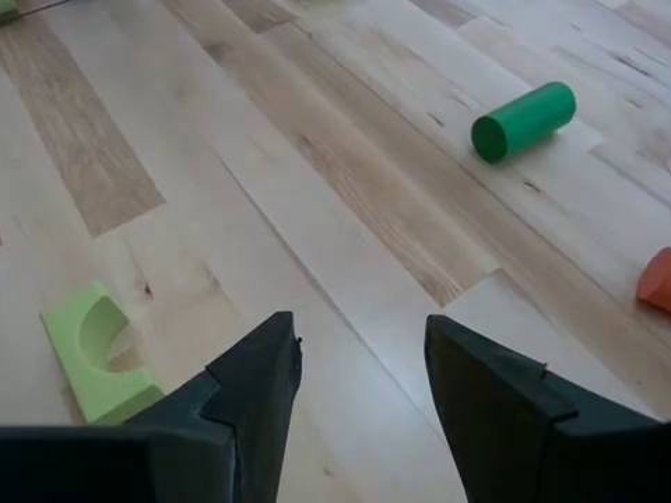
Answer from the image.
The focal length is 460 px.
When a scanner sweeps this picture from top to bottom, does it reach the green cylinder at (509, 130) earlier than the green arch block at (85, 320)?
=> Yes
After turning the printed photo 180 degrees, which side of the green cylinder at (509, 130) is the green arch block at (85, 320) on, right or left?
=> Right
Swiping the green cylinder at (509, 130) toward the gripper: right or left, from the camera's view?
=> Left
